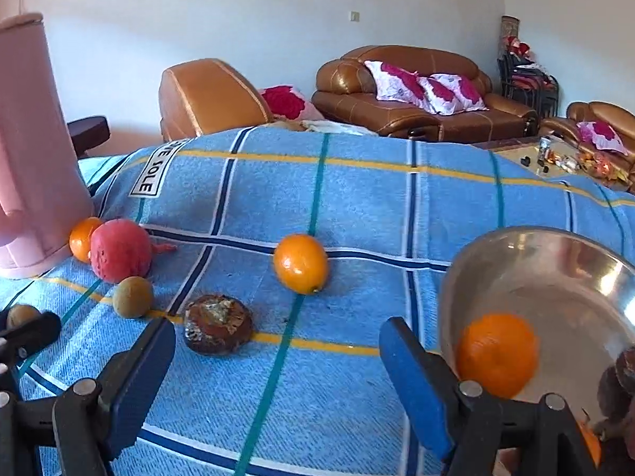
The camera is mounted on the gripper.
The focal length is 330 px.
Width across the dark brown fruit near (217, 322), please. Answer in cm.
3.9cm
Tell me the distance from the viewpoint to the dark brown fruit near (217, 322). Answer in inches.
6.8in
